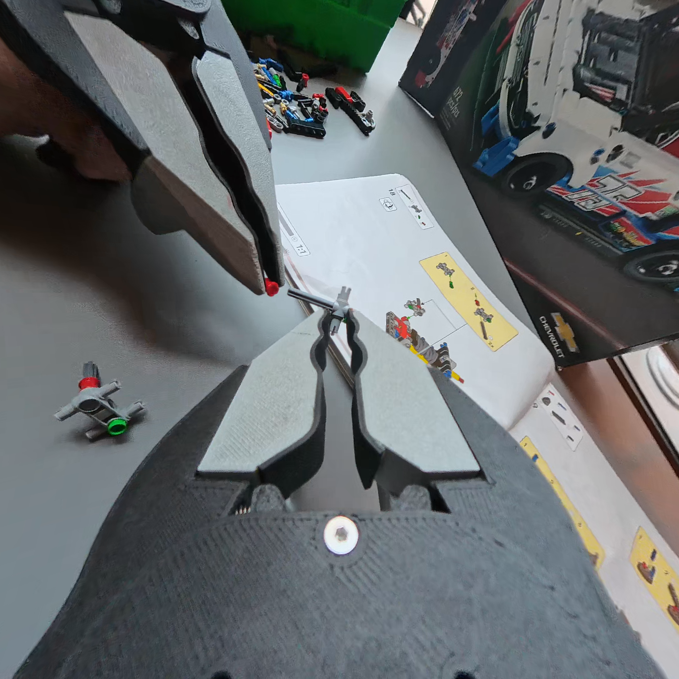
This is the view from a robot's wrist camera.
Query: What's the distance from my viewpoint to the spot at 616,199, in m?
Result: The depth is 0.247m.
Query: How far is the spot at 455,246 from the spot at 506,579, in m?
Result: Around 0.312m, point to point.
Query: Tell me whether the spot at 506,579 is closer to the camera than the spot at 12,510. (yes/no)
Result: Yes
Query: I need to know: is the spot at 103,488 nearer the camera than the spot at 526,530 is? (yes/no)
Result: No
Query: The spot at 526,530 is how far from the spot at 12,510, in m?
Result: Roughly 0.179m in a straight line.
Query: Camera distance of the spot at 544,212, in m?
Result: Around 0.296m.
